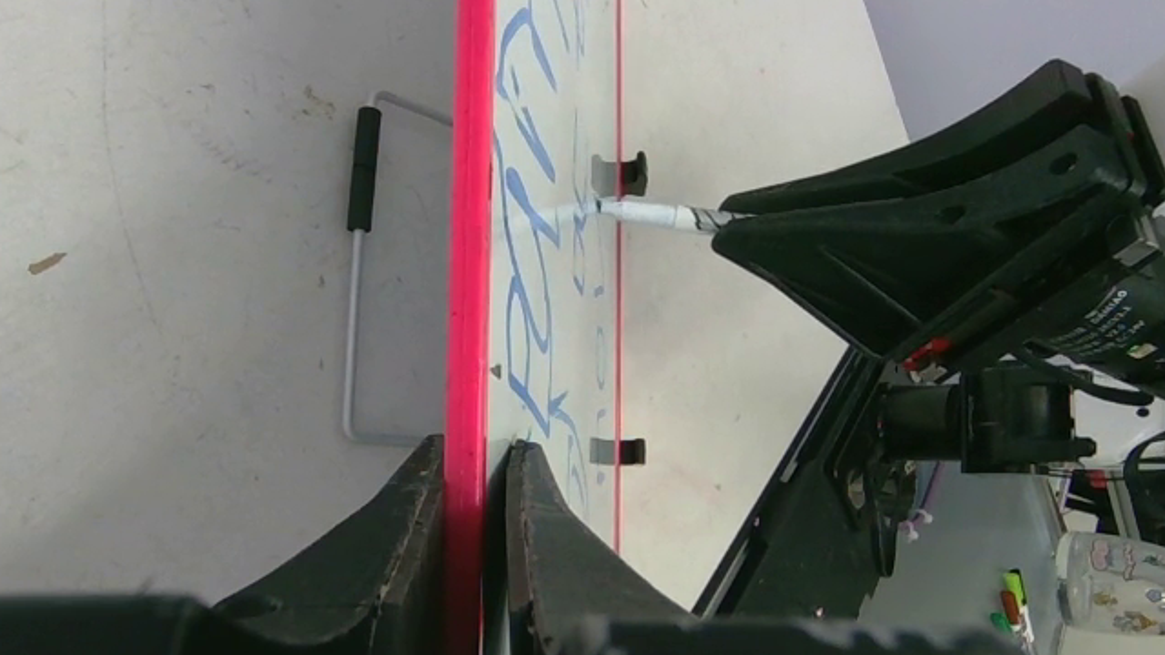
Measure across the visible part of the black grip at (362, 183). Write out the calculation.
Physical span ~ 5.4 cm
Edges: (358, 227), (370, 106)
Span in the image = sqrt((370 - 358)**2 + (227 - 106)**2) = 122 px
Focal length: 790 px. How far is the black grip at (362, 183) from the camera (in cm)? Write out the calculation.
Depth = focal length * physical span / span in the image = 790 * 5.4 / 122 = 35.0 cm
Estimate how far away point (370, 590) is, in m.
0.079
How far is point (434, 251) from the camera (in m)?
0.365
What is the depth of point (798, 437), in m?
0.580
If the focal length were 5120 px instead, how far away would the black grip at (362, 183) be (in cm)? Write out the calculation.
Depth = focal length * physical span / span in the image = 5120 * 5.4 / 122 = 226.6 cm
